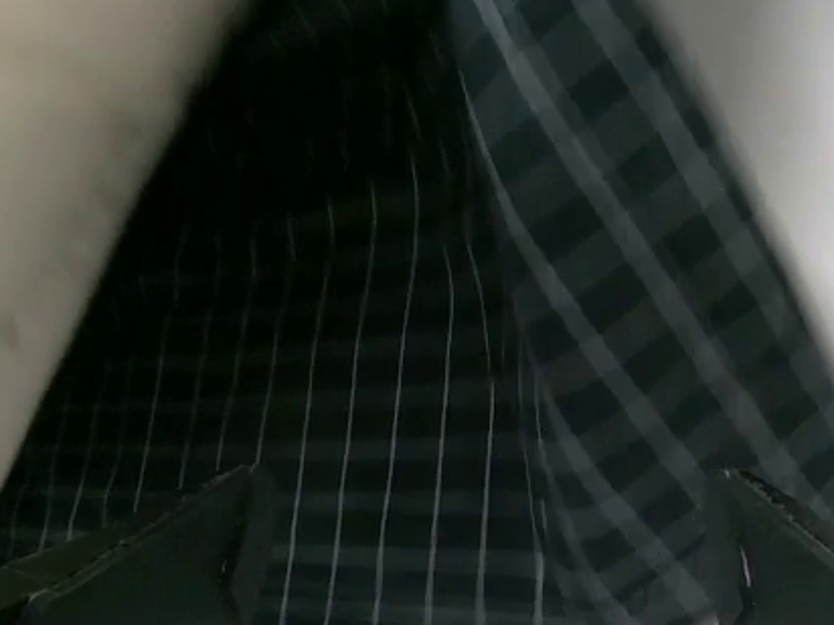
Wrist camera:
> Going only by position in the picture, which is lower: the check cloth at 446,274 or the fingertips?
the fingertips
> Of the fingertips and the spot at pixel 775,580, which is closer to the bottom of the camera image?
the spot at pixel 775,580
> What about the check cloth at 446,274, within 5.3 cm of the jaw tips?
no
